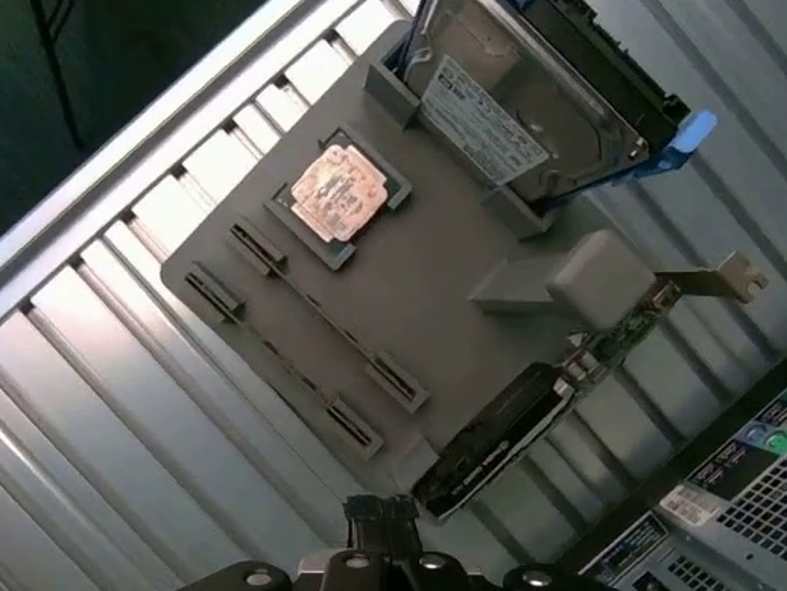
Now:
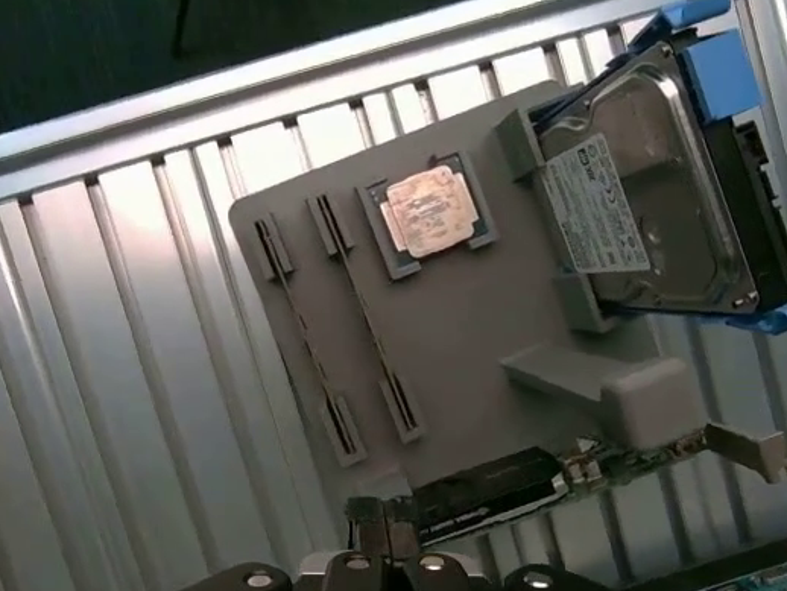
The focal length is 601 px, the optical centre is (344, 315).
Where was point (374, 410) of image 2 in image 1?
[374, 396]
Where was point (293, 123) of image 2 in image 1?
[183, 170]
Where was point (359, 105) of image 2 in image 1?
[233, 126]
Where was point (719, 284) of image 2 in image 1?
[608, 145]
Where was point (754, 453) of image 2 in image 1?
[719, 281]
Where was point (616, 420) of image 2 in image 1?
[572, 312]
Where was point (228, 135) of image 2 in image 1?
[129, 209]
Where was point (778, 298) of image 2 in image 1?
[664, 135]
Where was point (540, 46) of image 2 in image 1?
out of view
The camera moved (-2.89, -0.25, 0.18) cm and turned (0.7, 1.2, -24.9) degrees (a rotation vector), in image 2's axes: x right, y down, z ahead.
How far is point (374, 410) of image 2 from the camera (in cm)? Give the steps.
Match in image 1: (374, 396)
Lens distortion: small
With the camera's turn undone = (374, 396) rotated by (-0.7, -1.2, 24.9) degrees = (323, 406)
Disparity in x = 323 − 374 = -51 px
Pixels from centre = 323 − 344 = -21 px
Depth = (focal length × move right − pixels from centre × move ahead) / disparity = (601 × (-2.89) − (-21) × 0.18) / (-51) = (-1736.89 − (-3.78)) / (-51) = -1733.11 / (-51) = 34.0 cm
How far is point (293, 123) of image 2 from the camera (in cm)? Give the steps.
Match in image 1: (183, 170)
Lens distortion: small
With the camera's turn undone = (183, 170) rotated by (-0.7, -1.2, 24.9) degrees = (245, 120)
Disparity in x = 245 − 293 = -48 px
Pixels from centre = 245 − 344 = -99 px
Depth = (focal length × move right − pixels from centre × move ahead) / disparity = (601 × (-2.89) − (-99) × 0.18) / (-48) = (-1736.89 − (-17.82)) / (-48) = -1719.07 / (-48) = 35.8 cm
